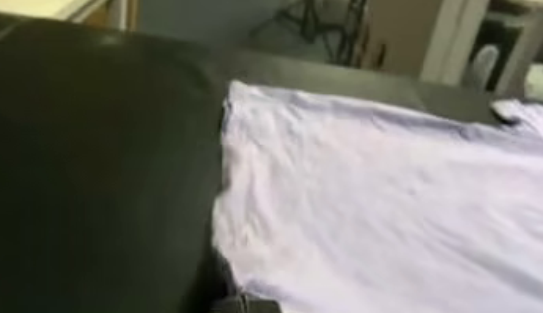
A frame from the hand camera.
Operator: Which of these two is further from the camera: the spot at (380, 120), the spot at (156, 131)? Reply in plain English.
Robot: It would be the spot at (380, 120).
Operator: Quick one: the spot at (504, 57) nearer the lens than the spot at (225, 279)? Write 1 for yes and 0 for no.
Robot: 0
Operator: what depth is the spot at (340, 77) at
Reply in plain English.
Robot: It's roughly 68 centimetres from the lens.
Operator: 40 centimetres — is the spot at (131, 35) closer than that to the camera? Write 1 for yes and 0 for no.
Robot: 0
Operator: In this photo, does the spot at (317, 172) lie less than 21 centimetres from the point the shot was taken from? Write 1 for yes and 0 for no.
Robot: 0
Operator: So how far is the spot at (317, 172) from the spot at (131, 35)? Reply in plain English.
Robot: About 36 centimetres, straight-line.
